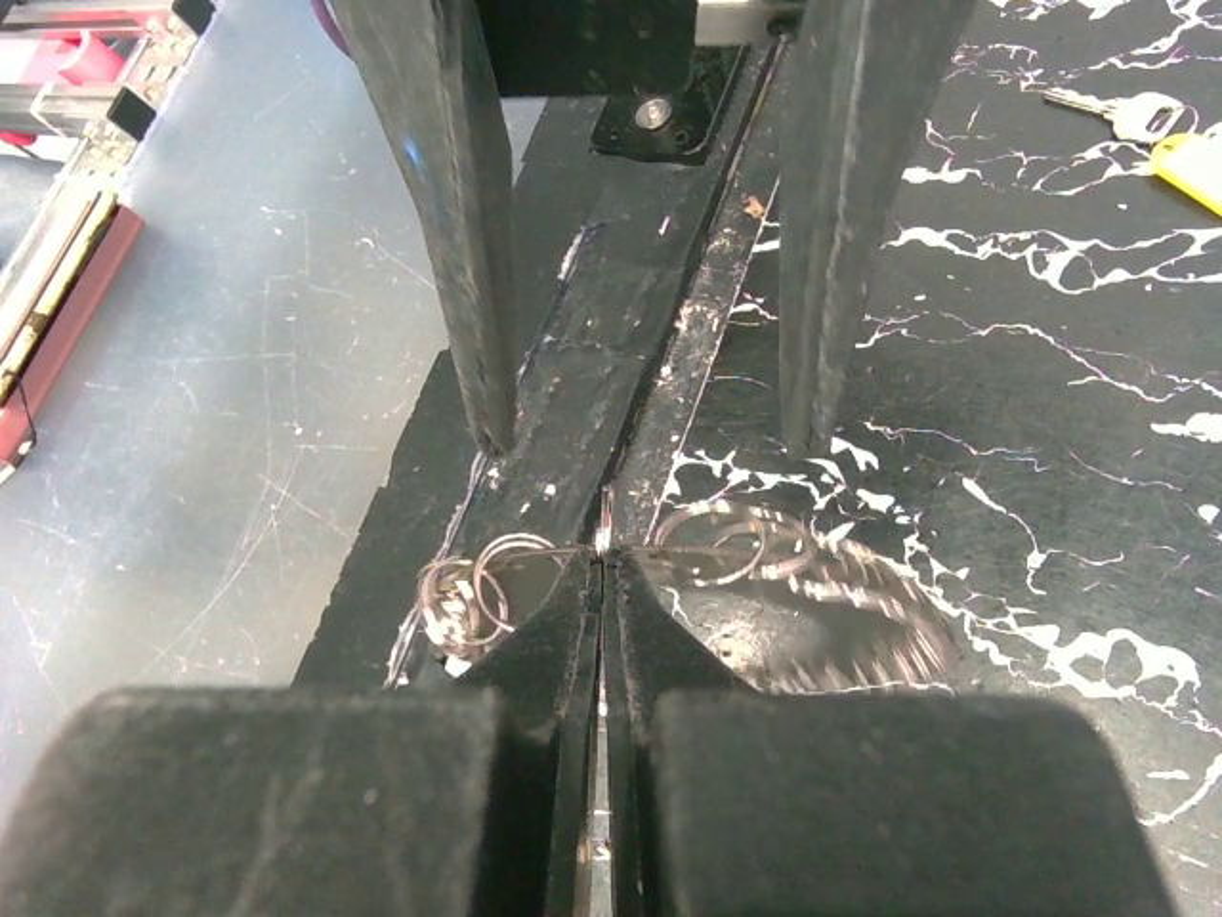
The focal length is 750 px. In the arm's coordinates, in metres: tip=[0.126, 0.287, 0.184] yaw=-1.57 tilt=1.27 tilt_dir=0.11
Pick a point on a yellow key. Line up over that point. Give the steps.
Yellow key: pixel (1186, 161)
Where the gripper would land: (749, 668)
Offset right in the picture ≈ 0.192 m
Offset up in the picture ≈ 0.189 m
Picture right, in the arm's axes = (cos(yaw), sin(yaw)) = (cos(-1.57), sin(-1.57)) = (0.001, -1.000)
Picture up, in the arm's axes = (-sin(yaw), cos(yaw)) = (1.000, 0.001)
Move = offset right × picture right + offset up × picture up = 0.192 × (0.001, -1.000) + 0.189 × (1.000, 0.001) = (0.189, -0.192) m
Target = tip + move = (0.126, 0.287) + (0.189, -0.192) = (0.315, 0.095) m
Length of the move = √(0.189² + (-0.192)²) = 0.269 m
Lined up before the move (within 0.02 m)? 0.269 ≥ 0.02, so no
